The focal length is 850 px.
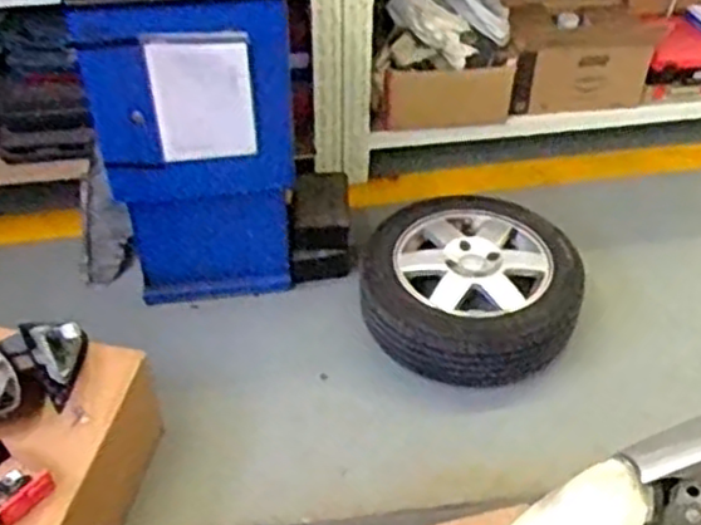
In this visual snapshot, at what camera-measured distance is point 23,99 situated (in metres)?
2.252

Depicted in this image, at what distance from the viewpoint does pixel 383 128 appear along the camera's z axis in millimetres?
2606

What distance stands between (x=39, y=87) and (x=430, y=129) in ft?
3.705

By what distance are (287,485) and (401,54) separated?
1319mm

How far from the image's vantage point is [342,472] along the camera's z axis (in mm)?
1982

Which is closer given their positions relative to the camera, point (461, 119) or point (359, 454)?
point (359, 454)

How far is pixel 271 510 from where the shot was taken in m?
1.873

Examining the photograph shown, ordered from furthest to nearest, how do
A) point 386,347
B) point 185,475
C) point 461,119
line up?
point 461,119 > point 386,347 > point 185,475

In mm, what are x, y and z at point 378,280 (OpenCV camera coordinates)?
(76, 52, 2259)

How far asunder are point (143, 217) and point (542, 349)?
3.533ft

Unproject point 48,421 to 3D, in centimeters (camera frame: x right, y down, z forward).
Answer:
(-57.5, 30.5, 161.8)

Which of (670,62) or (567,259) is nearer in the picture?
(567,259)

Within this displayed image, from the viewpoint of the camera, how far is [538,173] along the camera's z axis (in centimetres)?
269.9

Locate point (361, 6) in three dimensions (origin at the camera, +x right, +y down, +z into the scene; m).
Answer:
(0.032, -0.712, 2.478)

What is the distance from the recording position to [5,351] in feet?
5.569

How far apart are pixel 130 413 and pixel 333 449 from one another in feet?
1.664

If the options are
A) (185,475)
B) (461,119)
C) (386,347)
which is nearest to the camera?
(185,475)

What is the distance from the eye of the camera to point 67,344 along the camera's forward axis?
171.1 centimetres

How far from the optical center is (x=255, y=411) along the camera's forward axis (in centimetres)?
214.0

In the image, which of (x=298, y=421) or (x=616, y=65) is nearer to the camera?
(x=298, y=421)

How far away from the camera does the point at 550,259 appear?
2.154 m

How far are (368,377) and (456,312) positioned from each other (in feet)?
0.906

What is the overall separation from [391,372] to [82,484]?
0.822m
